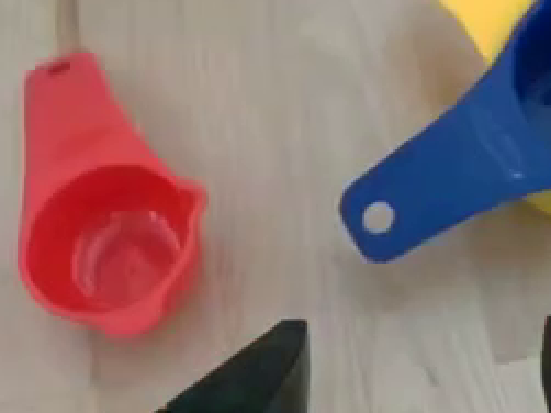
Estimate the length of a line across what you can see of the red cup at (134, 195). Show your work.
Real span ≈ 6.2 cm
Endpoints: (24, 191), (202, 198)
Span in pixels = √((202 − 24)² + (198 − 191)²) = 178 px
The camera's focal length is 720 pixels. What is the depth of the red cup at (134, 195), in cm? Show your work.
Distance = focal length × real span / span in pixels = 720 × 6.2 / 178 = 25.1 cm
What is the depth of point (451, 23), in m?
0.297
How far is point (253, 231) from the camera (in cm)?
26.6
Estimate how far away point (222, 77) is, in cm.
29.0
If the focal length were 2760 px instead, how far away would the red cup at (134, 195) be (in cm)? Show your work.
Distance = focal length × real span / span in pixels = 2760 × 6.2 / 178 = 96.1 cm
